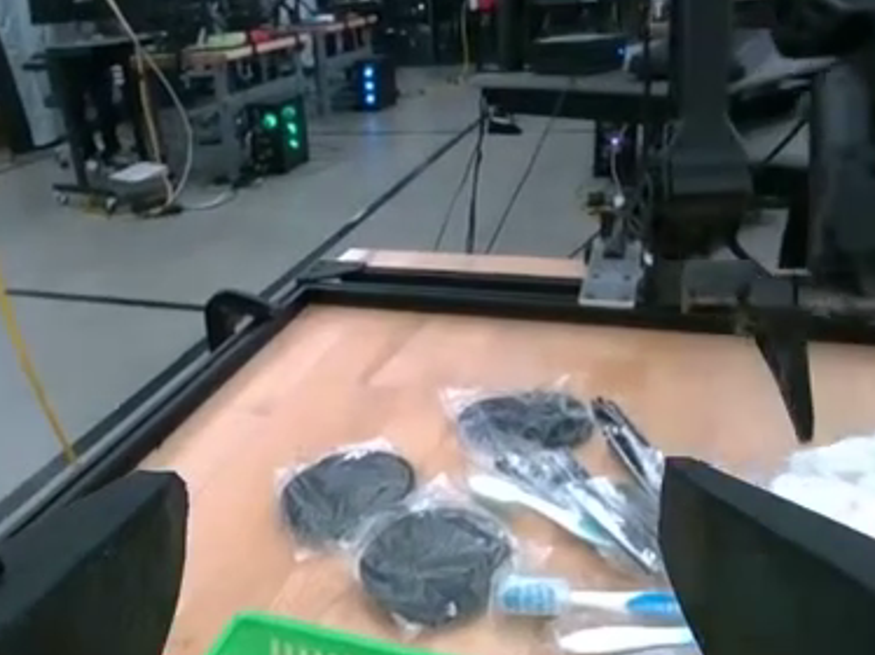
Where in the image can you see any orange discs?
I can't find the orange discs in this picture.
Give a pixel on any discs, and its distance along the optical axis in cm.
<436, 555>, 42.4 cm
